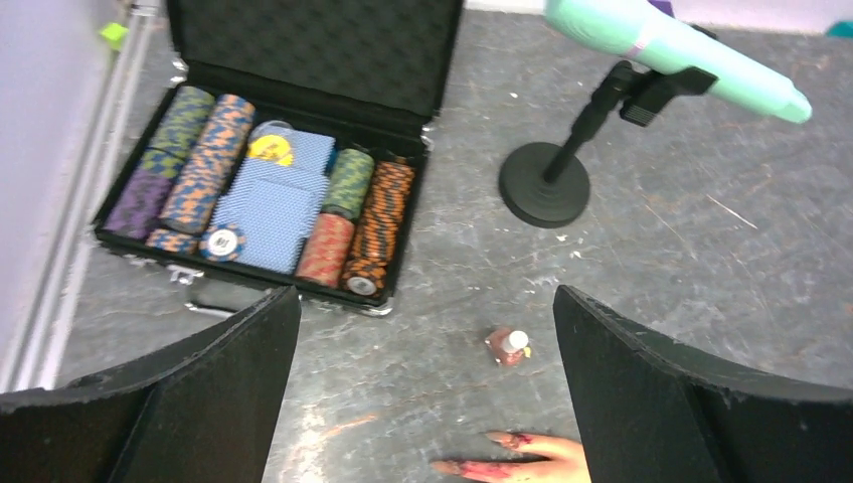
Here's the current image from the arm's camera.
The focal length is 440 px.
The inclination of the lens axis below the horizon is 68°.
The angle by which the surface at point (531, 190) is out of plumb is 84°.
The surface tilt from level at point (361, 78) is 61°.
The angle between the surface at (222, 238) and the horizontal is 0°.
